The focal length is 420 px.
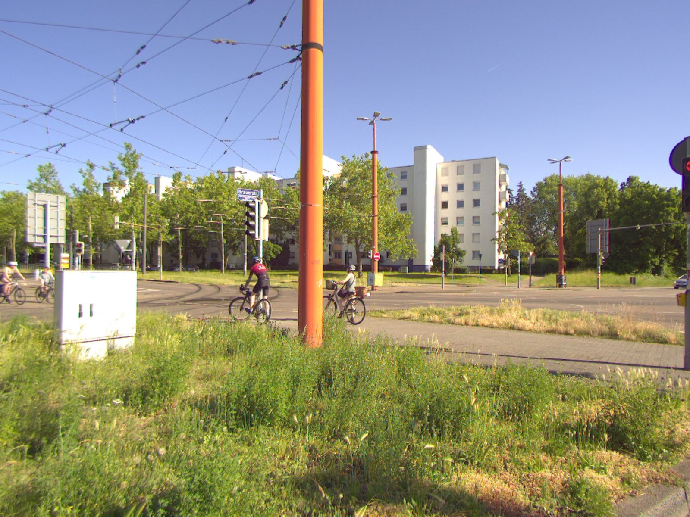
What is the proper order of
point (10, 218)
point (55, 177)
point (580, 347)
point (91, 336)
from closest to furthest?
point (91, 336)
point (580, 347)
point (55, 177)
point (10, 218)

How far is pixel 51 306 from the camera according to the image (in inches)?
255

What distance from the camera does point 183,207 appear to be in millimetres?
57999

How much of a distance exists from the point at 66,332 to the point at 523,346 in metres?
7.93

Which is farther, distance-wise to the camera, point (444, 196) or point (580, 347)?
point (444, 196)

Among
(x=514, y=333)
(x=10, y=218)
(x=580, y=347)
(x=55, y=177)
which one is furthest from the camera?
(x=10, y=218)

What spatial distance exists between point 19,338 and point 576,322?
11.5 metres

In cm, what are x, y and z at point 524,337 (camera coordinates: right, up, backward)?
(381, -161, -912)

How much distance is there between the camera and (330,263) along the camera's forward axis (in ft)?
255

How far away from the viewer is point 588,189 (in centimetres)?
7674

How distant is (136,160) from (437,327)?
43.9 metres

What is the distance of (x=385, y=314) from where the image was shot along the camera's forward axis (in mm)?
13353

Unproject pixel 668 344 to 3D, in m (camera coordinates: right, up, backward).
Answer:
(6.42, -1.64, -8.59)

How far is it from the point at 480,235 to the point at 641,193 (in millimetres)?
22140

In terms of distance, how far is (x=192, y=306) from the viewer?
16143mm

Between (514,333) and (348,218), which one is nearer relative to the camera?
(514,333)

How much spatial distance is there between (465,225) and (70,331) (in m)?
70.2

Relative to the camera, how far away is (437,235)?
243 ft

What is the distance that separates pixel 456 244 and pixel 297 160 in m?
67.9

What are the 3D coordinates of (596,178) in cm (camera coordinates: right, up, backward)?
(4462, 1363, -7671)

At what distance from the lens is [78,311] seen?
649cm

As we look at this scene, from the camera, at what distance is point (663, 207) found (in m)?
55.3

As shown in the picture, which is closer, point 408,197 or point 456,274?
point 456,274
